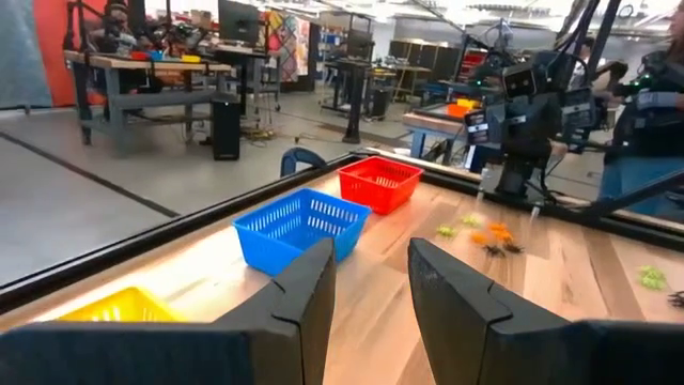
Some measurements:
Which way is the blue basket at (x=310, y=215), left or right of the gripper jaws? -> left
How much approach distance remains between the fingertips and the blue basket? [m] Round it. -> 0.37 meters
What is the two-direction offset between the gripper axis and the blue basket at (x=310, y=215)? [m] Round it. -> 0.06 meters left, 0.15 meters down
